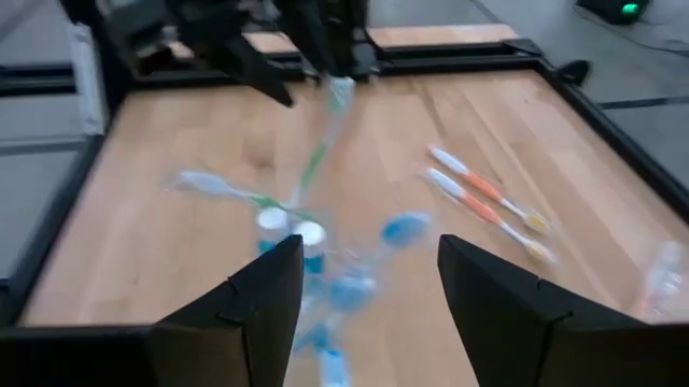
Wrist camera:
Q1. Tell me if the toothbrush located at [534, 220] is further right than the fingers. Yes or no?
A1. Yes.

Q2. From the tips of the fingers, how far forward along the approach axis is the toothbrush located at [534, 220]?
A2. 27.0 centimetres forward.

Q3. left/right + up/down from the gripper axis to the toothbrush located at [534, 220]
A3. 21.2 centimetres right, 11.9 centimetres down.

